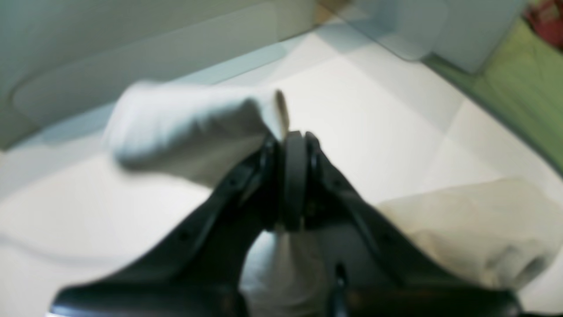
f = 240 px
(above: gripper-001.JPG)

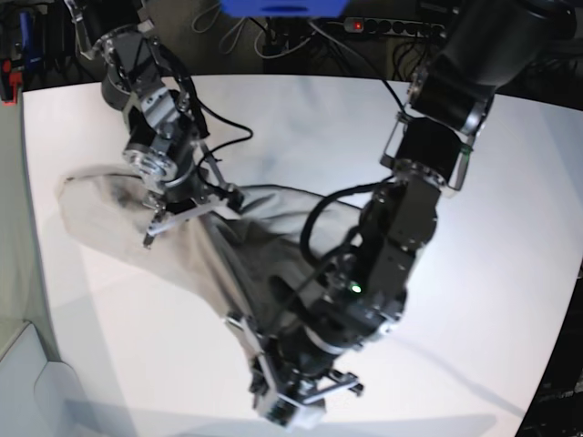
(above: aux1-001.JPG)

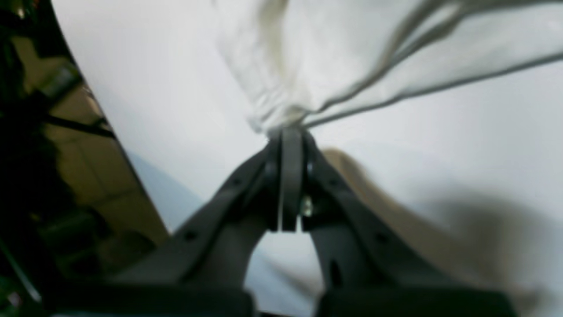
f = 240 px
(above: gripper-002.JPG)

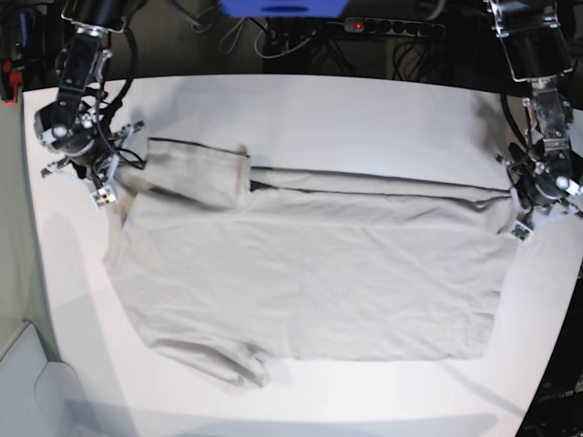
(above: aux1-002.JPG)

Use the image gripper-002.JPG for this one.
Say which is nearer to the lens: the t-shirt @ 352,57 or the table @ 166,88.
t-shirt

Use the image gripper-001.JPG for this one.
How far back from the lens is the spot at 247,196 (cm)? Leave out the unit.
8.3

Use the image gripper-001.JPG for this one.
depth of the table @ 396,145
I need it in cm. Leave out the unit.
40.2

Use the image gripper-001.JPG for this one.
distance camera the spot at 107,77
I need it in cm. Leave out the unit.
46.9

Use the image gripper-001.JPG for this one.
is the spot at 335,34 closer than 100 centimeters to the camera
Yes.

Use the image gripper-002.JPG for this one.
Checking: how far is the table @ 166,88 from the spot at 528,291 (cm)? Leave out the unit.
25.4

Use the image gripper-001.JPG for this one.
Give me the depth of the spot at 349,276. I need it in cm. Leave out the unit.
7.0

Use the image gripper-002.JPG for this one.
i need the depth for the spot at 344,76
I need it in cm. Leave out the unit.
11.1

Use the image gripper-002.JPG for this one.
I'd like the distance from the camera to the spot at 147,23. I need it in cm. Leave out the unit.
17.1

